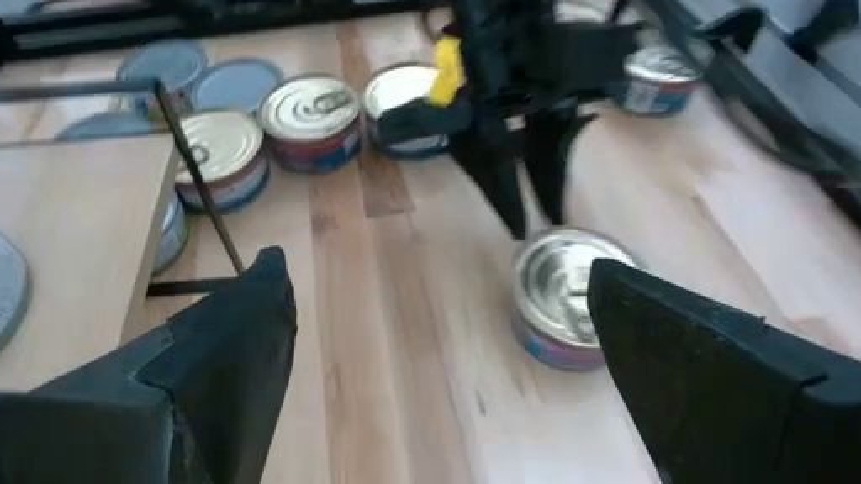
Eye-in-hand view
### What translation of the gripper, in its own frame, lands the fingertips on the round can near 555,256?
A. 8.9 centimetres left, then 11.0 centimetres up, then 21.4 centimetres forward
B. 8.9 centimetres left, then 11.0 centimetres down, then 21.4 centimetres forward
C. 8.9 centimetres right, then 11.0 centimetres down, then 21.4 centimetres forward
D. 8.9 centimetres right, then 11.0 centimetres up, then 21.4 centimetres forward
C.

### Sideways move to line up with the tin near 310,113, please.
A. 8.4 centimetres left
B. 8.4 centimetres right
A.

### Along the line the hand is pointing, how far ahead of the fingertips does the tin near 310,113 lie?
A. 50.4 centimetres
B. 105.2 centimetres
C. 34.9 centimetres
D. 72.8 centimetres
C.

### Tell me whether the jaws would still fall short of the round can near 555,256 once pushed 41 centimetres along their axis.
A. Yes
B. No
B.

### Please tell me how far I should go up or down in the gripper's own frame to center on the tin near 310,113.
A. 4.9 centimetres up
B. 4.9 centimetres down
B.

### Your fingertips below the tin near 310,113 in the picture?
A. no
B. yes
B.

